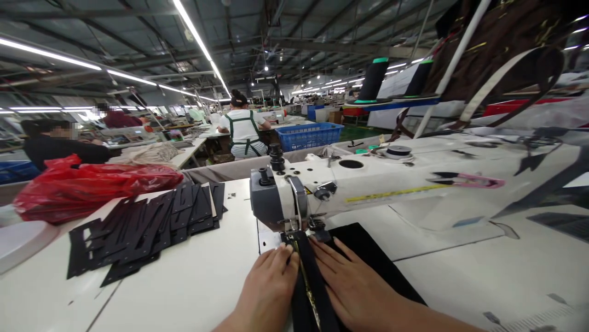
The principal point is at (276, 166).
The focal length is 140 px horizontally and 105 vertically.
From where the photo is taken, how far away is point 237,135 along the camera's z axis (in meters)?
1.437

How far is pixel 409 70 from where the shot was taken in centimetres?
52.0

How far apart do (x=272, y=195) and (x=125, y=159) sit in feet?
3.559

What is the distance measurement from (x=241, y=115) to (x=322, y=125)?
1.044m

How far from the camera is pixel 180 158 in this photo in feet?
3.590

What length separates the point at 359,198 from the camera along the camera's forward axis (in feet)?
0.608

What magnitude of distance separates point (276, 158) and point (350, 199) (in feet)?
0.387

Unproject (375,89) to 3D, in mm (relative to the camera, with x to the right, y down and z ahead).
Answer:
(281, -289, 407)

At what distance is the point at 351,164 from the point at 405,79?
0.643 metres

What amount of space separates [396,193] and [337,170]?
8.9cm

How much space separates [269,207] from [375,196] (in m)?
0.139

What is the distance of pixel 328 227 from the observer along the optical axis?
1.049 feet

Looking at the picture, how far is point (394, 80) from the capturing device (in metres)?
0.532

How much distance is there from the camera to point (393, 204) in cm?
35.7

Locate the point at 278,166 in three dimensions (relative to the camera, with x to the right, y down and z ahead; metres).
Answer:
(0.003, 0.001, 0.192)

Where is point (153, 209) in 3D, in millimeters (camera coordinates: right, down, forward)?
(-365, 171, 425)

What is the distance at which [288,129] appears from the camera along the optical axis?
1.759 meters

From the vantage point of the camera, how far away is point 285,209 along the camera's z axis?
179 millimetres
